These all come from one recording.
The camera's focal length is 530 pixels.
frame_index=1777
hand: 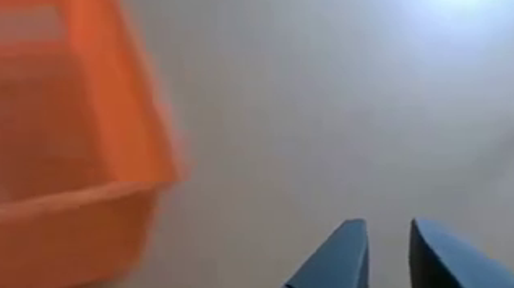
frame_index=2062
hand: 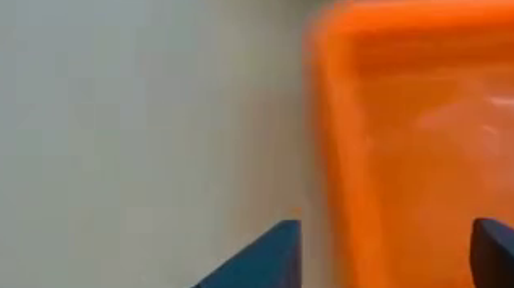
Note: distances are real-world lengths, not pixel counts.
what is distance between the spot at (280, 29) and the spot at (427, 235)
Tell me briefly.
They're about 17.0 cm apart.
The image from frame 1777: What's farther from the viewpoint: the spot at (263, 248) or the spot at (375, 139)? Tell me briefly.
The spot at (375, 139) is the farther one.
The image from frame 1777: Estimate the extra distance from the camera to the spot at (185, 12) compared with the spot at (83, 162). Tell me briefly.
Roughly 8.4 cm farther from the camera.
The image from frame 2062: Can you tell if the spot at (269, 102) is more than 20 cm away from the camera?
yes
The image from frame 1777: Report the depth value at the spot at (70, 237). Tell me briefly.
Around 14.5 cm.
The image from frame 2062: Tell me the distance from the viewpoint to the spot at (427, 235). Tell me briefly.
34.3 cm.
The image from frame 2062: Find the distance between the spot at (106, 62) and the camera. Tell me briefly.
It's roughly 33.6 cm from the lens.
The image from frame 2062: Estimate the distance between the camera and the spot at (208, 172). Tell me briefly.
Maybe 34.4 cm.
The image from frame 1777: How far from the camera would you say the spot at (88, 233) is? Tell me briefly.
Looks like 14.7 cm.
